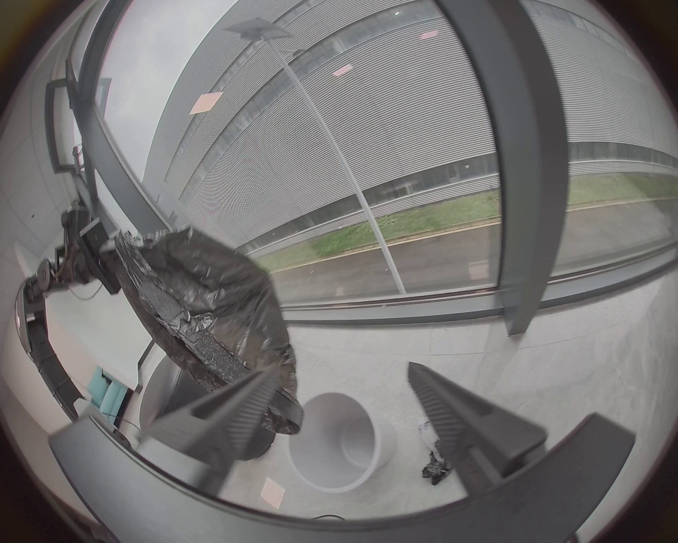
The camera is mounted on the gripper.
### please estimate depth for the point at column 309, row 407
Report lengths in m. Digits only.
0.39

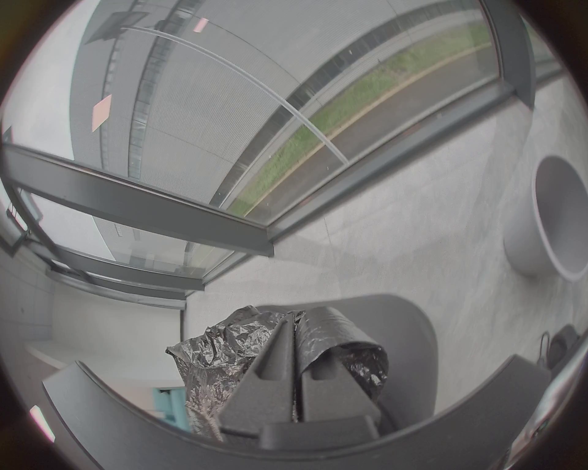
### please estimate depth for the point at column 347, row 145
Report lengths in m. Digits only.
0.50

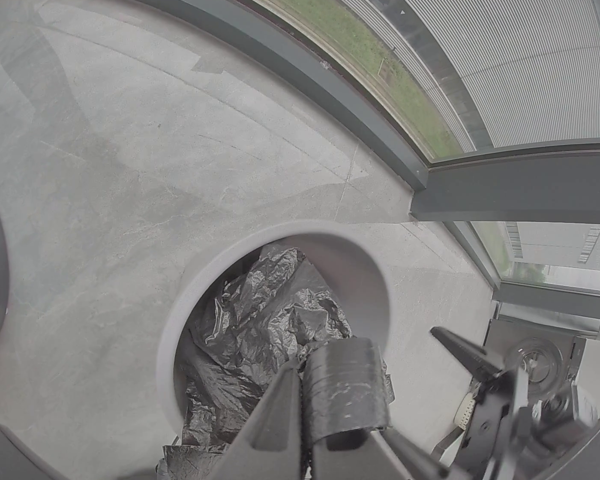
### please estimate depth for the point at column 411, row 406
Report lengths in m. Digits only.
0.76

